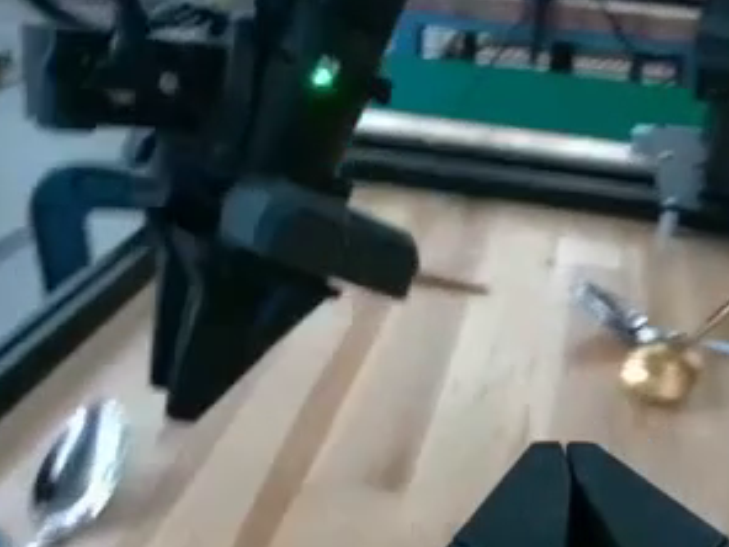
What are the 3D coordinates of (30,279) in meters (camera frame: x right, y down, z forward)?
(-0.883, 0.024, 2.317)

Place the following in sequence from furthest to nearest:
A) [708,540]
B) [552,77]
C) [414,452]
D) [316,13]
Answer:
[552,77]
[414,452]
[316,13]
[708,540]

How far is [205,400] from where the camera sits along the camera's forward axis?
310 millimetres

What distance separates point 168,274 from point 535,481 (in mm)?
267

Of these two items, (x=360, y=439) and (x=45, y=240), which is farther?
(x=45, y=240)

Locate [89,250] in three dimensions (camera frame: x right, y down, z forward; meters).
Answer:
(-0.169, -0.013, 0.536)

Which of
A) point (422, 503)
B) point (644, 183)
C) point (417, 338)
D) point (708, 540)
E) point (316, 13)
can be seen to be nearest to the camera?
point (708, 540)

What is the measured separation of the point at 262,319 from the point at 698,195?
1.303ft

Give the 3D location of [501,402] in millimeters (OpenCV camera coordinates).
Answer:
(68, 64, 386)

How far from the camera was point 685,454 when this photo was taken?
0.349 m

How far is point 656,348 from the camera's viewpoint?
1.360ft

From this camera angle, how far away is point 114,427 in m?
0.363

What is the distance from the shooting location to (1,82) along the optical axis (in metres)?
3.881

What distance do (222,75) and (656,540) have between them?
25.2cm

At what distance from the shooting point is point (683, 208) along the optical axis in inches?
22.06

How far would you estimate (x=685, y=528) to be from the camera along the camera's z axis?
7.1 cm

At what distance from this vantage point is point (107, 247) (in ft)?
1.744

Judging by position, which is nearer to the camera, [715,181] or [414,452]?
[414,452]

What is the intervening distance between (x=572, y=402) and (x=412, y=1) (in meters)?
1.379

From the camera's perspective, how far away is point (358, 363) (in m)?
0.418

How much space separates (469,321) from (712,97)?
260 mm

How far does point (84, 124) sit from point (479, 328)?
244 mm

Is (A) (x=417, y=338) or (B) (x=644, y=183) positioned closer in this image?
(A) (x=417, y=338)
